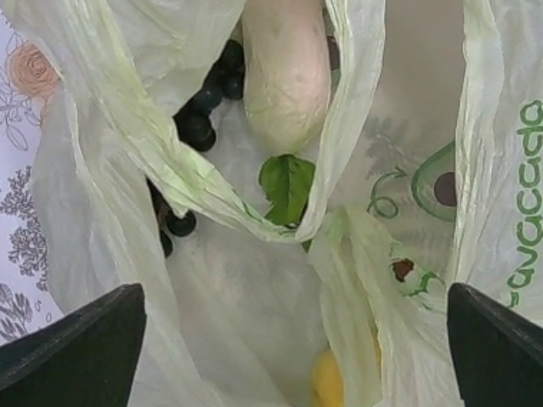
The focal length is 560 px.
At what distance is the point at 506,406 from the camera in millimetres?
103

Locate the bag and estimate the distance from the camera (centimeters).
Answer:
(515, 204), 18.6 centimeters

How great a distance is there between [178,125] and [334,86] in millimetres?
105

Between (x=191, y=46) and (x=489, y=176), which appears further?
(x=191, y=46)

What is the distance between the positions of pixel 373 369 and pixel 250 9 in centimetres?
21.0

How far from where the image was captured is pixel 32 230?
37.3 centimetres

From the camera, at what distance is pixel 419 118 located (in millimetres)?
365

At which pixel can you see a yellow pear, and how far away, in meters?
(333, 384), 0.292 meters

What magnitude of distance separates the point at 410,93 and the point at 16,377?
32.5 centimetres

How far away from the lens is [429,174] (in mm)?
361

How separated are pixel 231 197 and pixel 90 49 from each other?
2.60 inches

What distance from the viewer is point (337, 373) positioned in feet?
0.965

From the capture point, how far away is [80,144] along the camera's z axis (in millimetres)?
219

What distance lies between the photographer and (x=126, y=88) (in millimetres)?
187

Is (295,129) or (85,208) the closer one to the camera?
(85,208)

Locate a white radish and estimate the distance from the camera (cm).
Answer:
(285, 69), 32.0 cm

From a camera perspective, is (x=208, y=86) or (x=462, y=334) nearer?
(x=462, y=334)

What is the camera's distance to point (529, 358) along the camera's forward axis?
0.093 m

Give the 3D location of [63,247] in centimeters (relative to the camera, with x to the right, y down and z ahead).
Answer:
(-9.4, 2.0, 25.8)

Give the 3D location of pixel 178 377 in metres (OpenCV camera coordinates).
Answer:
(-0.037, 0.069, 0.222)
